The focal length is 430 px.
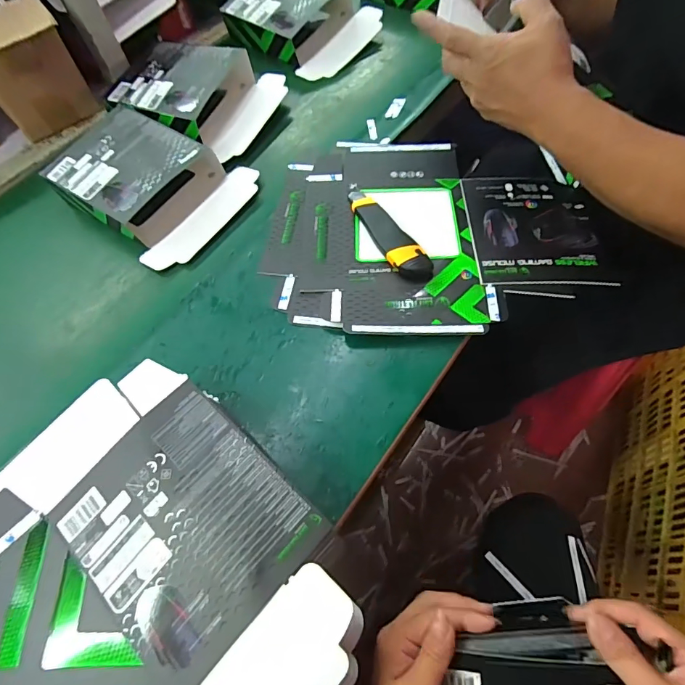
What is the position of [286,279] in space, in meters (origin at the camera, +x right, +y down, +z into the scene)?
(-0.067, -0.077, 0.515)

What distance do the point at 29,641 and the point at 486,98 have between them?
0.658 m

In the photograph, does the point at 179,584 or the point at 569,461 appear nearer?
the point at 179,584

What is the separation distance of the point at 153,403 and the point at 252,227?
0.284 metres

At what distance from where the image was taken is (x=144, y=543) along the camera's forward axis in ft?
1.075

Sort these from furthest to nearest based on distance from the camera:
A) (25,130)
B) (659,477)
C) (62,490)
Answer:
(659,477), (25,130), (62,490)

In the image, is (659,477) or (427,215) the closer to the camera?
(427,215)

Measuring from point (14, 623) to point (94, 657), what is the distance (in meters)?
0.073

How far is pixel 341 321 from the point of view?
0.468 metres

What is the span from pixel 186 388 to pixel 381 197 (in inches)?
13.68

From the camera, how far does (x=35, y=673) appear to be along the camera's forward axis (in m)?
0.301

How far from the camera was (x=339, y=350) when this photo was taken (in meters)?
0.461

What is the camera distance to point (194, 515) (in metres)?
0.331

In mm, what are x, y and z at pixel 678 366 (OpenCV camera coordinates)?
(750, 53, 949)

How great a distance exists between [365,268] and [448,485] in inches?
31.30

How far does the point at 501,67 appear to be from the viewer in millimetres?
449

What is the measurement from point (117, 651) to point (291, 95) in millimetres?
765

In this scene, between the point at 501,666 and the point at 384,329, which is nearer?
the point at 501,666

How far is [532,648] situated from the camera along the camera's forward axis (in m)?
0.336

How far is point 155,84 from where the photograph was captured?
0.665 m

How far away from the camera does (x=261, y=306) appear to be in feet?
1.636

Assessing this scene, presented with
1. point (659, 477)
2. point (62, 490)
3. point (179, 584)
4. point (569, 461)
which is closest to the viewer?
point (179, 584)

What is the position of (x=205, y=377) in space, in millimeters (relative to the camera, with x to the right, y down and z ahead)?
(-148, 38, 461)
